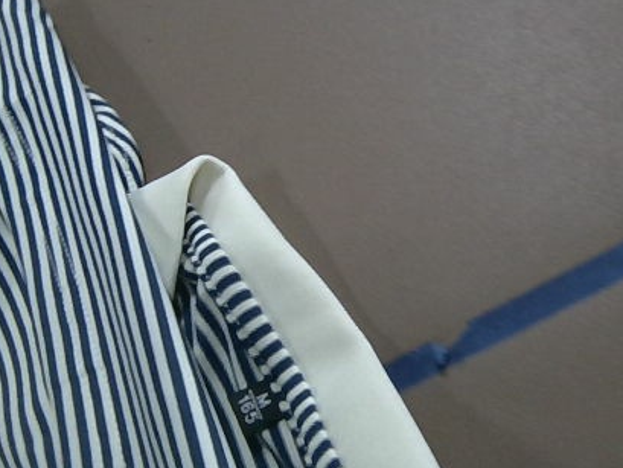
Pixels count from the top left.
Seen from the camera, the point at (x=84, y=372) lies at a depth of 8 inches.
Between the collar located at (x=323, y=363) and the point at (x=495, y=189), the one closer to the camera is the collar located at (x=323, y=363).
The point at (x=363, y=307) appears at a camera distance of 9 inches.
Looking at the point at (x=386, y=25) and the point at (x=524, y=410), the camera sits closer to the point at (x=524, y=410).
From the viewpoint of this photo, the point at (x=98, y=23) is 13 inches away.
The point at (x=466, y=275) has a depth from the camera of 8 inches.
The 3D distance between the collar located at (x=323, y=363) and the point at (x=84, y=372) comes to 3 inches.
